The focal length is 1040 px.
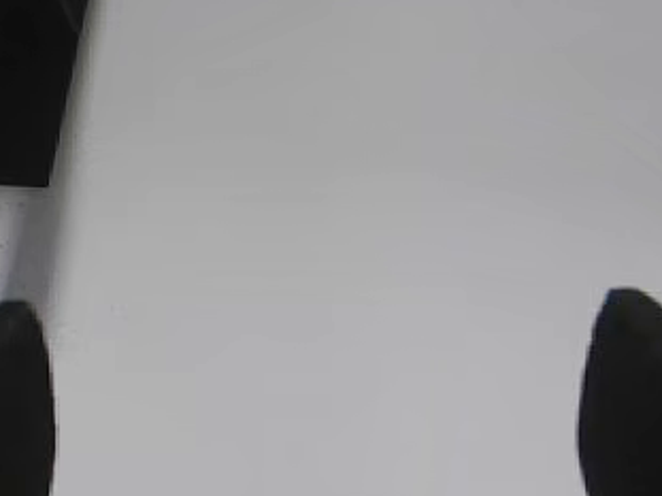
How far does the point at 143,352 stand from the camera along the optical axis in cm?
37.4

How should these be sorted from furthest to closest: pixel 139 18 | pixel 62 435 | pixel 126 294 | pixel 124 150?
pixel 139 18 > pixel 124 150 > pixel 126 294 > pixel 62 435

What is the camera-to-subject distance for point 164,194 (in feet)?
1.338

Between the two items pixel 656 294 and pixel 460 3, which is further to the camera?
pixel 460 3

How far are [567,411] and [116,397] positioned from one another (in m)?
0.158

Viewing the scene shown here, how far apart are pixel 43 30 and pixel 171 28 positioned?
0.177 ft

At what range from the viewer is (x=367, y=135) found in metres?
0.432

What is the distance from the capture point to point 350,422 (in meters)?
0.368

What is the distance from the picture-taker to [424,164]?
0.427 meters

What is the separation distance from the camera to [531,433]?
0.372 metres

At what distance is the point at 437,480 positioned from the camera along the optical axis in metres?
0.360

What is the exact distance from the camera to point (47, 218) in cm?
39.8

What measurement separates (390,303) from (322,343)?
31 mm

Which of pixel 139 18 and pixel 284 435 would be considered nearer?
pixel 284 435

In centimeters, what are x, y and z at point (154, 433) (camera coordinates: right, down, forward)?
(-5.9, 6.2, 35.9)

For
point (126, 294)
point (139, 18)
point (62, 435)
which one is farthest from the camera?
point (139, 18)

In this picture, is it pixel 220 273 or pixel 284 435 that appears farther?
pixel 220 273

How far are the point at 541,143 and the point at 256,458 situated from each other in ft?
0.592

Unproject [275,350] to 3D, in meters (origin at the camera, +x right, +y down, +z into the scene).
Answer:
(-0.020, 0.036, 0.379)

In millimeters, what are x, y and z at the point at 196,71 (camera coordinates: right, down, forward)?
(-57, -75, 441)

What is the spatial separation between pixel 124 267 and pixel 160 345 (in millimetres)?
35

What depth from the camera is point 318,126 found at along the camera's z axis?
43.2 cm

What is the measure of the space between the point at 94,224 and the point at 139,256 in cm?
2.2
